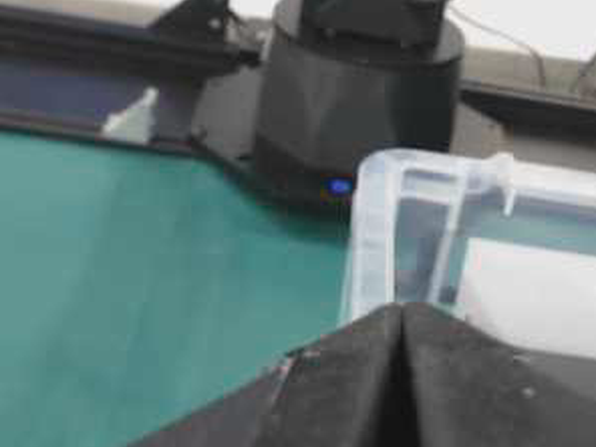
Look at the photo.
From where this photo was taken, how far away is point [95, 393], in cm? 54.4 cm
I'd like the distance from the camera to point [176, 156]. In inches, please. 28.8 in
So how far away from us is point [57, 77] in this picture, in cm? 79.7 cm
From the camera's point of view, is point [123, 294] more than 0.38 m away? yes
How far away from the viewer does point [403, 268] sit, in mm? 541 mm
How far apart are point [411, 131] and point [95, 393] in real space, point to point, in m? 0.206 m
